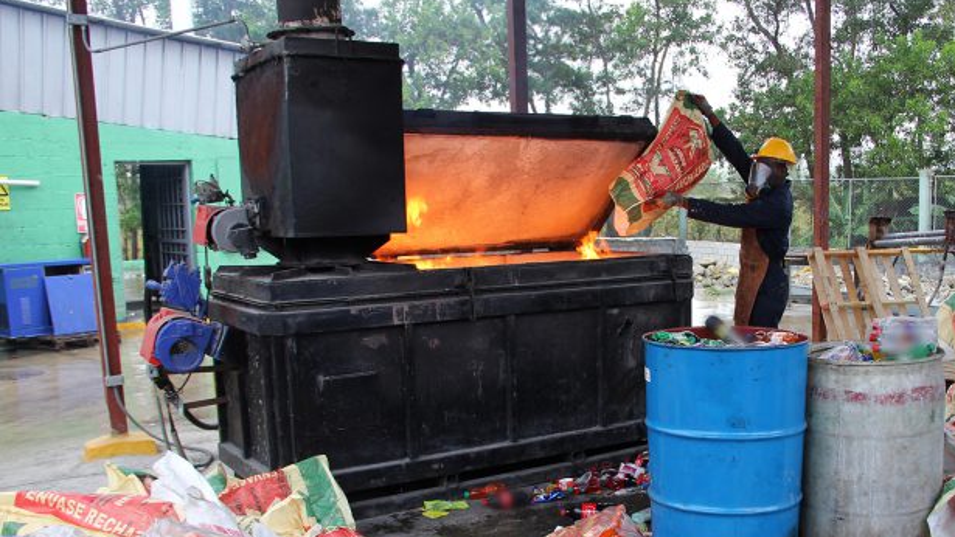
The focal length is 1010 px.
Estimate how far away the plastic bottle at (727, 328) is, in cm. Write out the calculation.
Edges: (704, 322), (745, 342)
Real size ≈ 22.2 cm
Apparent size = sqrt((745 - 704)^2 + (342 - 322)^2) = 46 px
Distance = focal length * real size / apparent size = 1010 * 22.2 / 46 = 487.4 cm
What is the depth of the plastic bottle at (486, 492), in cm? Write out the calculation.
Edges: (465, 496), (505, 486)
Real size ≈ 24.9 cm
Apparent size = sqrt((505 - 465)^2 + (496 - 486)^2) = 41 px
Distance = focal length * real size / apparent size = 1010 * 24.9 / 41 = 613.4 cm
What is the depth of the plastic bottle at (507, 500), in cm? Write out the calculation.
Edges: (484, 499), (532, 499)
Real size ≈ 28.7 cm
Apparent size = 532 - 484 = 48 px
Distance = focal length * real size / apparent size = 1010 * 28.7 / 48 = 603.9 cm
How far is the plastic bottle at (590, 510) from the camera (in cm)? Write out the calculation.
Edges: (562, 517), (617, 505)
Real size ≈ 31.9 cm
Apparent size = sqrt((617 - 562)^2 + (517 - 505)^2) = 56 px
Distance = focal length * real size / apparent size = 1010 * 31.9 / 56 = 575.3 cm
